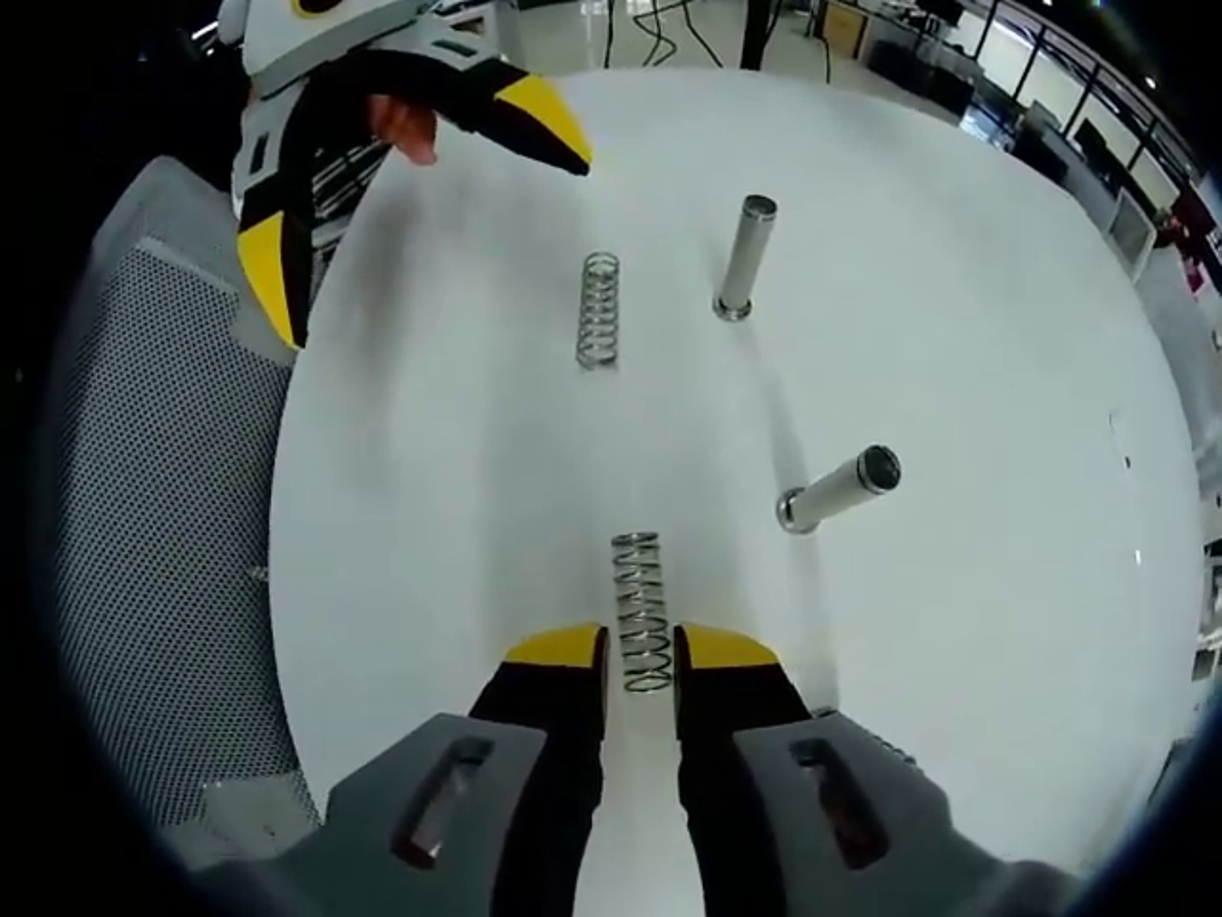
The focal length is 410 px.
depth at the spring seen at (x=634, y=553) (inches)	5.2
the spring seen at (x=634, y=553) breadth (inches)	0.6
